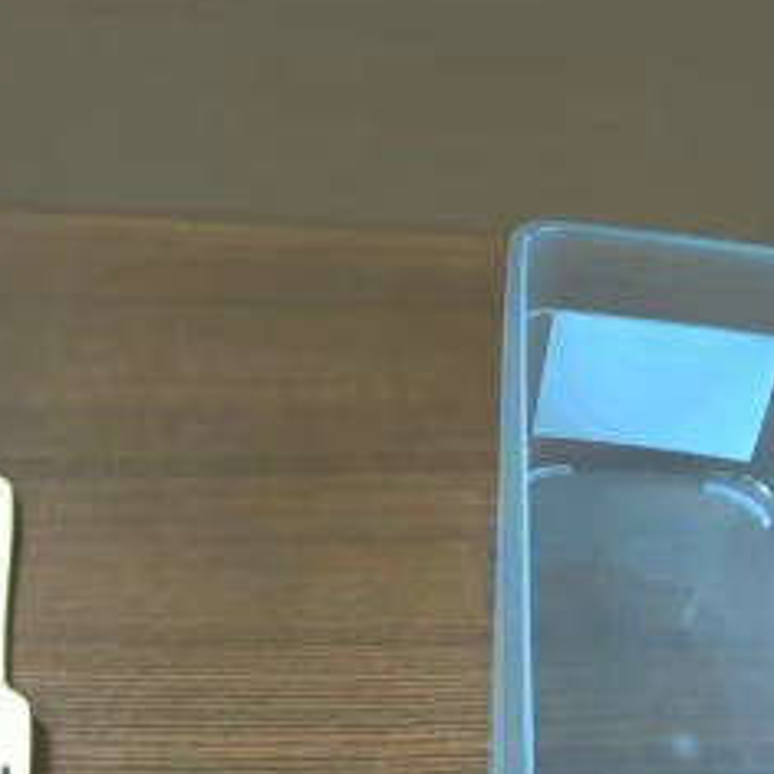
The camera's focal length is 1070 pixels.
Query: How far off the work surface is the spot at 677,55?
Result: It's 11 cm up.
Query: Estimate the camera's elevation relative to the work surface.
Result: It's 25 cm up.
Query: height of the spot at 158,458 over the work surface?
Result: It's 0 cm up.
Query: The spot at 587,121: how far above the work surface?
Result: Its height is 7 cm.
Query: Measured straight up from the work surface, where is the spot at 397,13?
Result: It's 12 cm up.
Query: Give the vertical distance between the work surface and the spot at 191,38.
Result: Its height is 10 cm.
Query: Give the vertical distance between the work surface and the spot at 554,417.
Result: Its height is 2 cm.
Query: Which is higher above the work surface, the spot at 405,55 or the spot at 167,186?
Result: The spot at 405,55 is higher.
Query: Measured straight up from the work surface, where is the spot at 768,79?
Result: Its height is 10 cm.
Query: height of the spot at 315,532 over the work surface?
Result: Its height is 0 cm.
